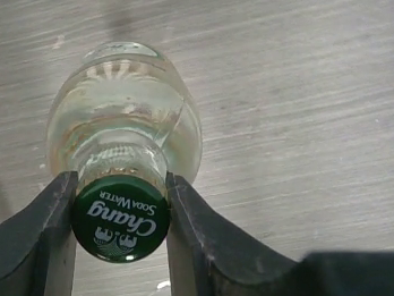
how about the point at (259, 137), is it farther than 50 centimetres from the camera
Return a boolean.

false

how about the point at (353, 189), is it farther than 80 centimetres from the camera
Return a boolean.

false

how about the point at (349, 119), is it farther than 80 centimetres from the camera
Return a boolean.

false

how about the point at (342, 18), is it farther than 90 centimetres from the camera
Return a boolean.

false

